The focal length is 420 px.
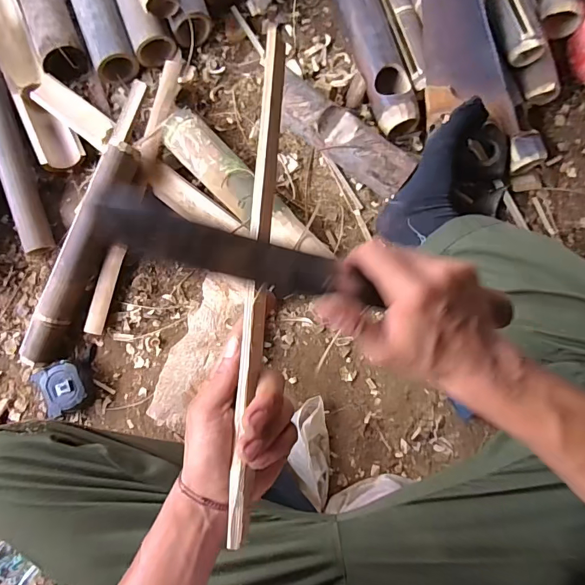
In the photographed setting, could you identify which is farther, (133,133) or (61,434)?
(133,133)

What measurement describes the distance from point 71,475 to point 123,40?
0.683 meters

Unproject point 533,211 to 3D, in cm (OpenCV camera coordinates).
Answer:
(39.2, -13.3, 73.7)

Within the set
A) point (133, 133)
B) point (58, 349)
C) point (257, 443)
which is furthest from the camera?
point (133, 133)

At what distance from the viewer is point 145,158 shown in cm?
68.2

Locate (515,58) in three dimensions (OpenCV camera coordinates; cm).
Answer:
(33.7, -35.8, 68.4)

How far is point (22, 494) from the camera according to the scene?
0.399 metres

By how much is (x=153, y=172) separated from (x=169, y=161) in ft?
0.159

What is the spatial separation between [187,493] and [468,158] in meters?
0.689

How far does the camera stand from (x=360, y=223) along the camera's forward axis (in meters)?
0.722

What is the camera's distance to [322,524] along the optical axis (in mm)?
463

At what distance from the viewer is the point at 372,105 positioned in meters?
0.713

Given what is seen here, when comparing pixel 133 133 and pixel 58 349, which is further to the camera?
pixel 133 133

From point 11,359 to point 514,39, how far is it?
3.142ft

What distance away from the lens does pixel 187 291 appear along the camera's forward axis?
71.1cm

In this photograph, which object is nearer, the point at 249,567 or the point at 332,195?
the point at 249,567

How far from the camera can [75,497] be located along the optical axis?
16.35 inches

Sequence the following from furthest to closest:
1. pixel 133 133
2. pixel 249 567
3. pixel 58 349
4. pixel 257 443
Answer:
pixel 133 133 → pixel 58 349 → pixel 249 567 → pixel 257 443

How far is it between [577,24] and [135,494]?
3.106ft

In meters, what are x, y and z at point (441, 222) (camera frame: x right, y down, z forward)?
(0.217, -0.104, 0.647)

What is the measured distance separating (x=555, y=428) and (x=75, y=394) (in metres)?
0.636

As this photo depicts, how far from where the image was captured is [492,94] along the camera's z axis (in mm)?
685

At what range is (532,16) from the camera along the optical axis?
664 mm
